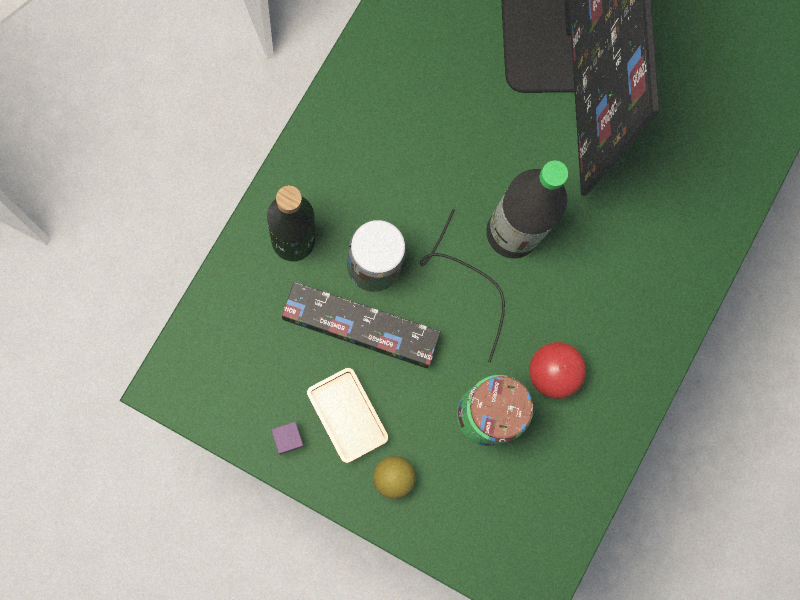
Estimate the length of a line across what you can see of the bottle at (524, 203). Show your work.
Actual size ≈ 7.2 cm
Endpoints: (507, 189), (552, 226)
Apparent size = √((552 − 507)² + (226 − 189)²) = 58 px
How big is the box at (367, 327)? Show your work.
Actual size ≈ 20.7 cm
Endpoints: (287, 300), (434, 350)
Apparent size = √((434 − 287)² + (350 − 300)²) = 155 px
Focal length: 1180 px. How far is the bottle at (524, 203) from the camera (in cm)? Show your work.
Depth = focal length × actual size ÷ apparent size = 1180 × 7.2 ÷ 58 = 146.5 cm
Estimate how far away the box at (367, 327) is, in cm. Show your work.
Depth = focal length × actual size ÷ apparent size = 1180 × 20.7 ÷ 155 = 157.6 cm
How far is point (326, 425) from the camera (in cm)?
157.4
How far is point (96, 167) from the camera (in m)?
2.313
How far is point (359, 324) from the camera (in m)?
1.581
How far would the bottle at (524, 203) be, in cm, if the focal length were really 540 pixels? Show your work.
Depth = focal length × actual size ÷ apparent size = 540 × 7.2 ÷ 58 = 67.0 cm
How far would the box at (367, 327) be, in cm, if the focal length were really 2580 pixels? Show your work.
Depth = focal length × actual size ÷ apparent size = 2580 × 20.7 ÷ 155 = 344.6 cm
